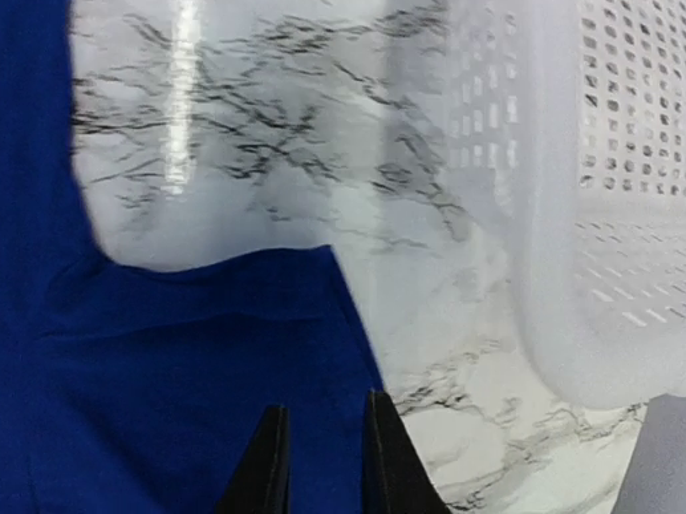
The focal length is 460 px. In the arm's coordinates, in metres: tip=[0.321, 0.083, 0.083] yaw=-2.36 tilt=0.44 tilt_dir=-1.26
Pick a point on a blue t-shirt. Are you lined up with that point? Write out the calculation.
Blue t-shirt: at (70, 381)
Where the gripper would land: (269, 319)
Gap right in the image ≈ -0.079 m
Gap up in the image ≈ -0.023 m
Image right, in the arm's axes = (cos(yaw), sin(yaw)) = (cos(-2.36), sin(-2.36)) = (-0.710, -0.704)
Image up, in the arm's axes = (-sin(yaw), cos(yaw)) = (0.704, -0.710)
Move = gap right × image right + gap up × image up = -0.079 × (-0.710, -0.704) + (-0.023) × (0.704, -0.710) = (0.040, 0.072) m
Target = tip + move = (0.321, 0.083) + (0.040, 0.072) = (0.361, 0.155) m
Distance to move = √(0.040² + 0.072²) = 0.082 m
Lined up (within 0.02 m)? 0.082 ≥ 0.02, so no
